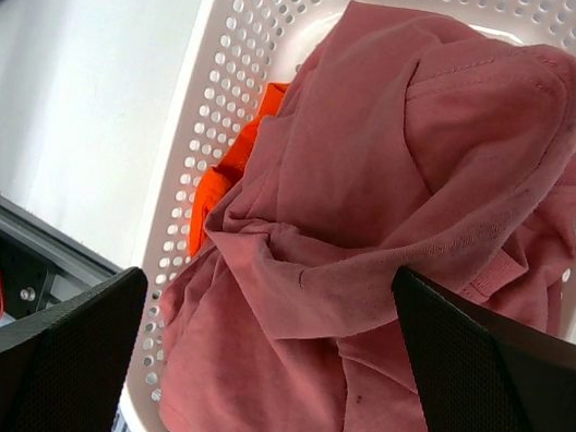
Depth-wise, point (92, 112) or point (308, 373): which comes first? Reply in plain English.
Between point (92, 112) and point (308, 373), the one closer to the camera is point (308, 373).
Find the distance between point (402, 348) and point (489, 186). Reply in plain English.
A string stretched from point (402, 348) to point (489, 186) would measure 8.7cm.
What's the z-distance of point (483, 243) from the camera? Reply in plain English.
The depth at point (483, 243) is 13.7cm.
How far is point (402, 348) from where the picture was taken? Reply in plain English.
The range from the camera to point (402, 348) is 19.8cm.
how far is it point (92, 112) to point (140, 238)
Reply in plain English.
Measured point to point, point (92, 112) and point (140, 238) are 19.1cm apart.
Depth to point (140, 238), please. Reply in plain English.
Point (140, 238) sits 27.0cm from the camera.
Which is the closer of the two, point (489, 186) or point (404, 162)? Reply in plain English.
Looking at point (489, 186) and point (404, 162), what sits nearer the lens is point (489, 186).
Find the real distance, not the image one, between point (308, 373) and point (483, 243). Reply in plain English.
In the real scene, point (308, 373) and point (483, 243) are separated by 12.1cm, point to point.
